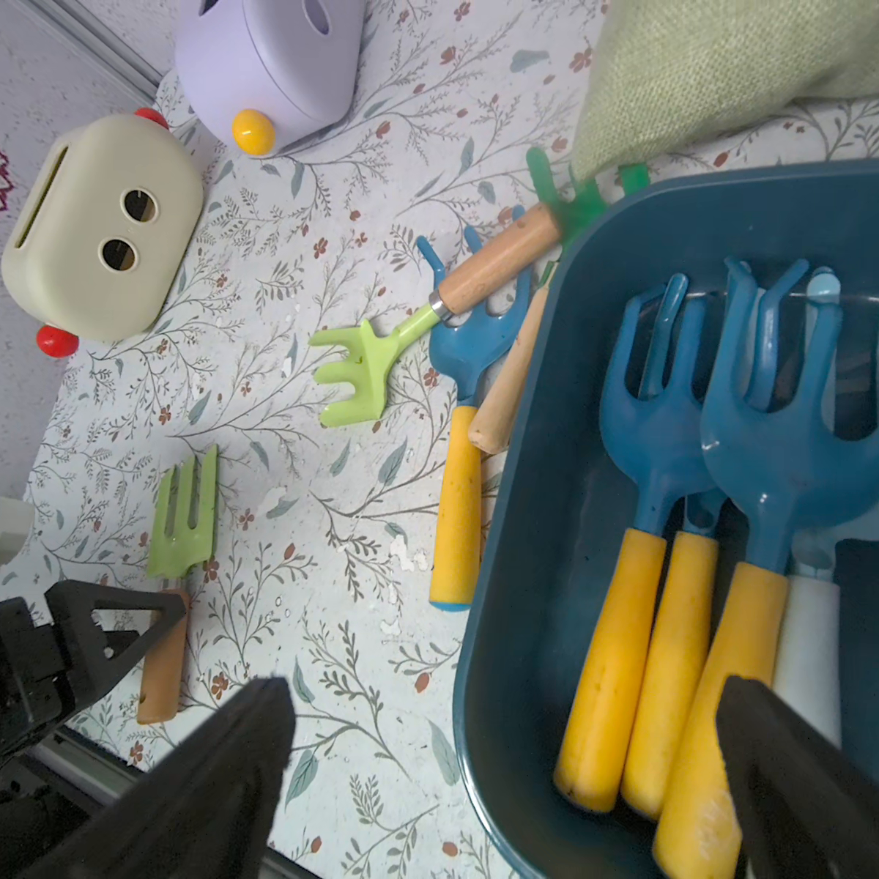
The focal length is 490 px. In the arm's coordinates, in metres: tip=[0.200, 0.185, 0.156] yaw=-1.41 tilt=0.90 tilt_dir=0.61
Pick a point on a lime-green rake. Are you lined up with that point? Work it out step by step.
Lime-green rake: pixel (184, 541)
Spot straight below the gripper: (652, 660)
Offset right in the image ≈ -0.353 m
Offset up in the image ≈ 0.061 m
Image right, in the arm's axes = (cos(yaw), sin(yaw)) = (cos(-1.41), sin(-1.41)) = (0.160, -0.987)
Image up, in the arm's axes = (-sin(yaw), cos(yaw)) = (0.987, 0.160)
Move = offset right * image right + offset up * image up = -0.353 * (0.160, -0.987) + 0.061 * (0.987, 0.160) = (0.004, 0.358) m
Goal = tip + move = (0.200, 0.185) + (0.004, 0.358) = (0.204, 0.543) m
Length of the move = sqrt(0.004^2 + 0.358^2) = 0.358 m
Lined up (within 0.02 m)? 0.358 >= 0.02, so no
